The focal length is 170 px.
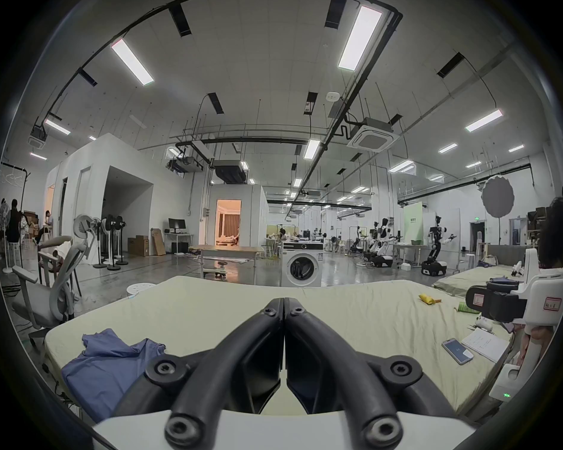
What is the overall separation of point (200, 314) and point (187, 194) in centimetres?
703.7

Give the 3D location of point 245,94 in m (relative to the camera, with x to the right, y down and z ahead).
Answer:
(-1.174, -4.267, 4.375)

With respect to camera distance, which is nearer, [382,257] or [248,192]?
[382,257]

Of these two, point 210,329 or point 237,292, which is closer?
point 210,329

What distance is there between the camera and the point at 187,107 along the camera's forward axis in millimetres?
4636

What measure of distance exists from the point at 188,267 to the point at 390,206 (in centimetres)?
822.9

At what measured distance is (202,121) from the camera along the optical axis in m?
5.621

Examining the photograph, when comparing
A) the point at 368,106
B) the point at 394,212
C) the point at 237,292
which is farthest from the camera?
the point at 394,212

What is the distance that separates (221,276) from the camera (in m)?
3.296

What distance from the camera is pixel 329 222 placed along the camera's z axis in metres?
8.653

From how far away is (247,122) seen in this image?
19.362ft

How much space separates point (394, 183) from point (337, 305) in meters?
8.286

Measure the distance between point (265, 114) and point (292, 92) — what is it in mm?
1503

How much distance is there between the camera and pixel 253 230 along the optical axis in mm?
7241

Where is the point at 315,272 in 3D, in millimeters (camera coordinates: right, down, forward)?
(501, 687, 2366)

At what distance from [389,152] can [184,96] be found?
30.545ft

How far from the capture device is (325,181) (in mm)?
8944

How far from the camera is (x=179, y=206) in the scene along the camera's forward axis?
603.9 centimetres

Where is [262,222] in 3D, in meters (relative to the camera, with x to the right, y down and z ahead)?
(-0.879, -0.112, 7.807)

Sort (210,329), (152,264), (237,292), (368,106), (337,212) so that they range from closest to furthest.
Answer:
(210,329)
(237,292)
(152,264)
(368,106)
(337,212)

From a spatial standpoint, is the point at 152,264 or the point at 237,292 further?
the point at 152,264

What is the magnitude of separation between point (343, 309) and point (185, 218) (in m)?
7.122

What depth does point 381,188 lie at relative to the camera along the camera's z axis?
22.619 ft
